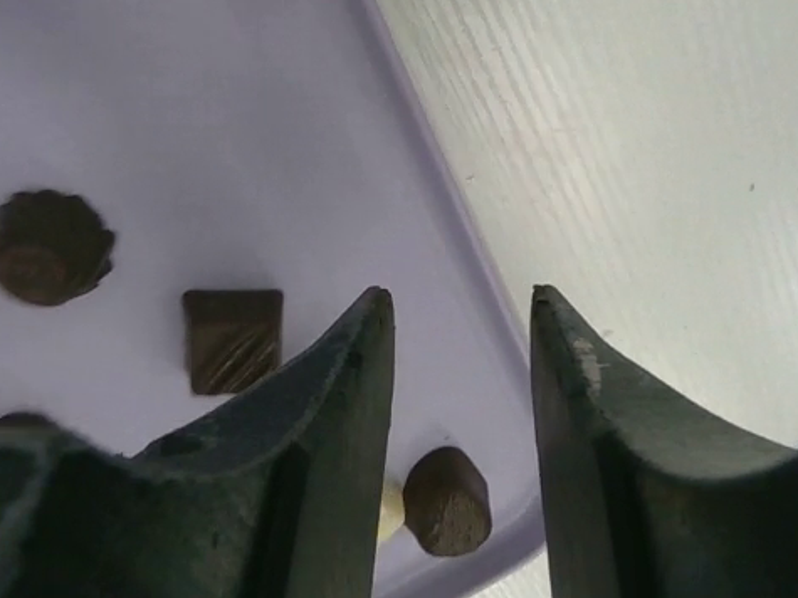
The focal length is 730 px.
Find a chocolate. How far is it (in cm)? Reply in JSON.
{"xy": [49, 247], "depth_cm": 17.5}
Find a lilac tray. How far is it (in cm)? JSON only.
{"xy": [251, 104], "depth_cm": 18.9}
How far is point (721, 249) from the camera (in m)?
0.25
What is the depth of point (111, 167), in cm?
18.4
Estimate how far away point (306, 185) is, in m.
0.20
